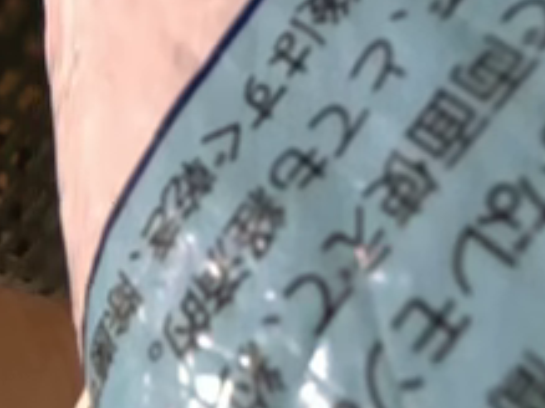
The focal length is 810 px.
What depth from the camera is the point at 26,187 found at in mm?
557

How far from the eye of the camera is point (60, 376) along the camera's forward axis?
661mm

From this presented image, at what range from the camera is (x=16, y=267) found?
598 millimetres

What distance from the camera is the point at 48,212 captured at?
57.8 centimetres

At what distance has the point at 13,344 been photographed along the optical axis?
2.417ft
